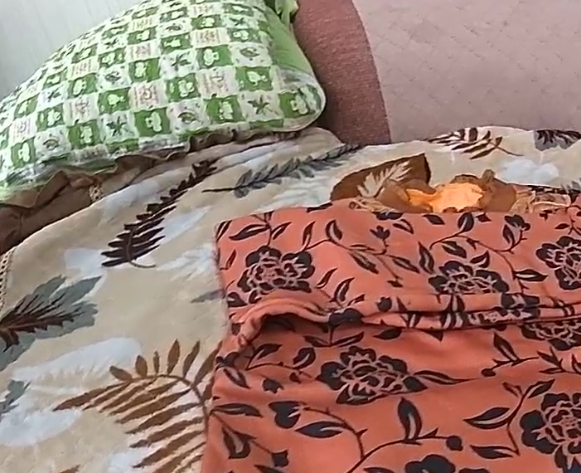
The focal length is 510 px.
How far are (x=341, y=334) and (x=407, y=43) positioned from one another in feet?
1.706

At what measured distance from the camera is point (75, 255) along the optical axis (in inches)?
22.14

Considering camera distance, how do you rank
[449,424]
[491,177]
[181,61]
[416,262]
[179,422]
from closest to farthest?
[449,424], [179,422], [416,262], [491,177], [181,61]

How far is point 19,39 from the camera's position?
0.965 m

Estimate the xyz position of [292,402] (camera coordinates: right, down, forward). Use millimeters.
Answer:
(3, 108, 322)

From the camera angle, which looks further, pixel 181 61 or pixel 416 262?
pixel 181 61

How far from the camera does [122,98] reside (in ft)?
2.175

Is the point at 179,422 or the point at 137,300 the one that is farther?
the point at 137,300

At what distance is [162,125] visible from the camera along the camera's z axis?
2.175 ft

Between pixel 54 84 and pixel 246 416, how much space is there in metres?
0.611

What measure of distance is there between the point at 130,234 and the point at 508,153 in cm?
51.6

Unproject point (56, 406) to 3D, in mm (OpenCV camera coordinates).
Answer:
(-185, 134, 360)

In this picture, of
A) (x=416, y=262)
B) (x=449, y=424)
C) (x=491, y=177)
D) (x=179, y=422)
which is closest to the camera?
(x=449, y=424)

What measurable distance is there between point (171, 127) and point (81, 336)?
33.0 cm

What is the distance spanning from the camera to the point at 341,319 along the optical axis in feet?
1.277

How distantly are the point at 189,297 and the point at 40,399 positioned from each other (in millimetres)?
165

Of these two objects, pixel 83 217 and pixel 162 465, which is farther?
pixel 83 217

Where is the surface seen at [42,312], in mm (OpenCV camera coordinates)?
(-260, 75, 487)

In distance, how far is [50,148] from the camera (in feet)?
2.161

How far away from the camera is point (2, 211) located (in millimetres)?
584

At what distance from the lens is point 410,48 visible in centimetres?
73.0

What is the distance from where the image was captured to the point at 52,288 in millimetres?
522

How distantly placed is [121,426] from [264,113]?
0.455m
